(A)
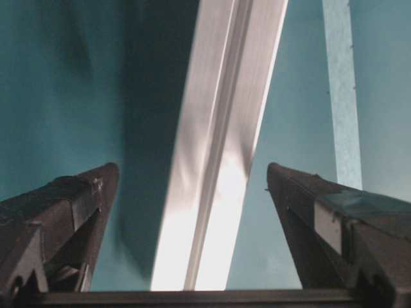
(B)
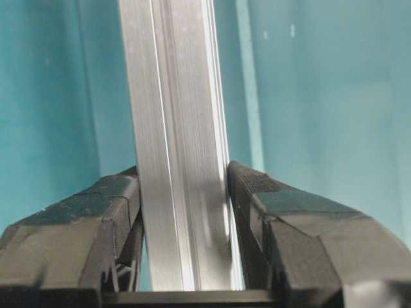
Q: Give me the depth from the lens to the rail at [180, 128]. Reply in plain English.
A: It's about 143 millimetres away.
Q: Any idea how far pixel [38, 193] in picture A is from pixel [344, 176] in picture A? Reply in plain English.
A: About 153 millimetres apart.
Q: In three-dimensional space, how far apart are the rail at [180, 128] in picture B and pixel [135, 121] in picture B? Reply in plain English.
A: Close to 16 millimetres.
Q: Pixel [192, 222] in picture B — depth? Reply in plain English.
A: That's 146 millimetres.
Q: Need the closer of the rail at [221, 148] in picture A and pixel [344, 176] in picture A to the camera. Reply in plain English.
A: Should be the rail at [221, 148] in picture A.
